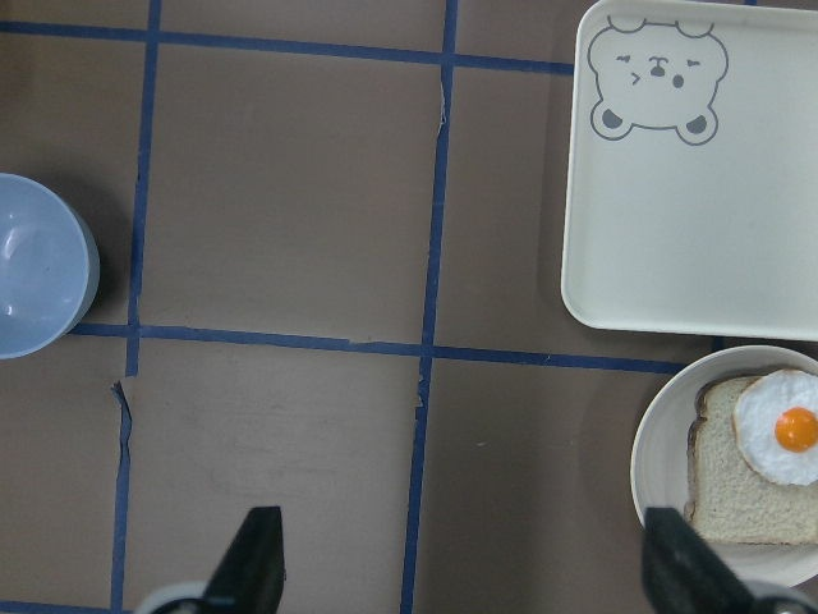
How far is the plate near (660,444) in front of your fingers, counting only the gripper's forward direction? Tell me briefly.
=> 12.5 inches ahead.
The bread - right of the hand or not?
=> yep
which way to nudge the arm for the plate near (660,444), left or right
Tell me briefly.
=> right
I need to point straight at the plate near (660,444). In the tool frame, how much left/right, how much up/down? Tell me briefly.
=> Move 7.5 inches right and 3.5 inches down.
